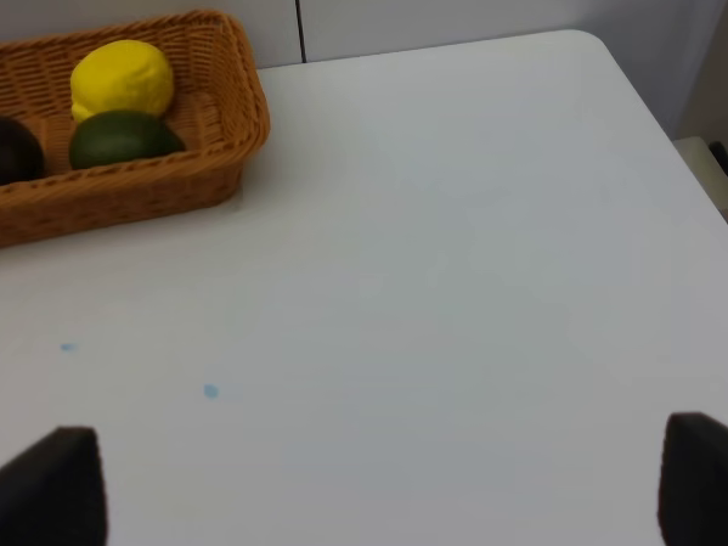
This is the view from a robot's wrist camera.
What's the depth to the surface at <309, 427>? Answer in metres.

About 0.412 m.

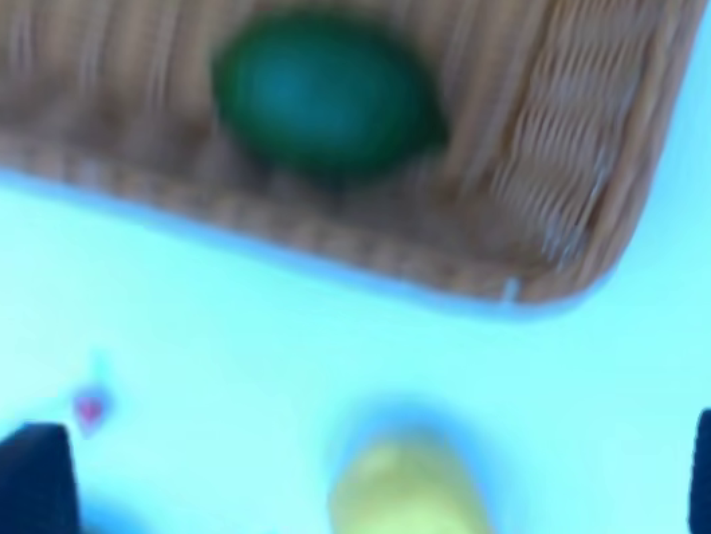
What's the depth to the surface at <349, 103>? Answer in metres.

About 0.258 m.

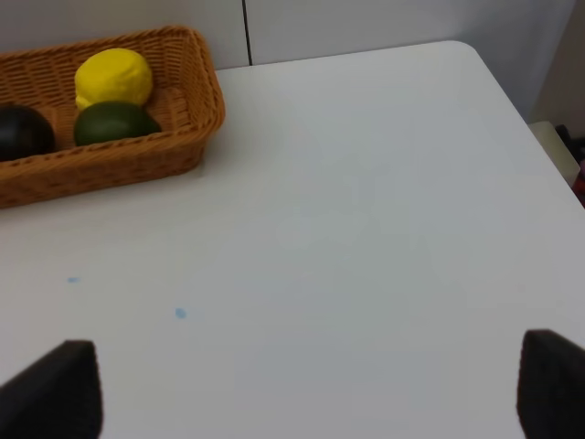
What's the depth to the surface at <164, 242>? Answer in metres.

About 0.480 m.

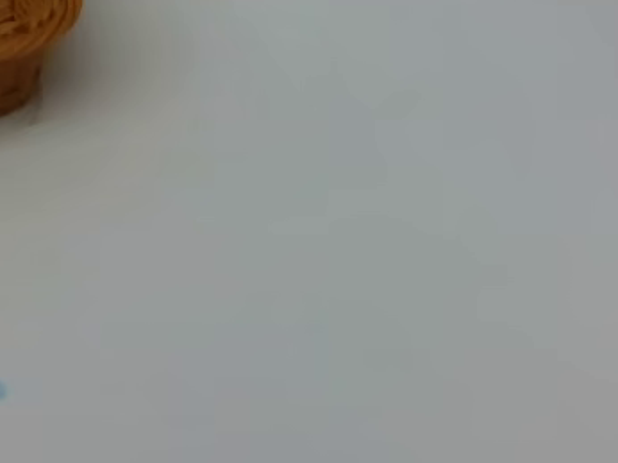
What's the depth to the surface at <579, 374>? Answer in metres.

About 0.431 m.

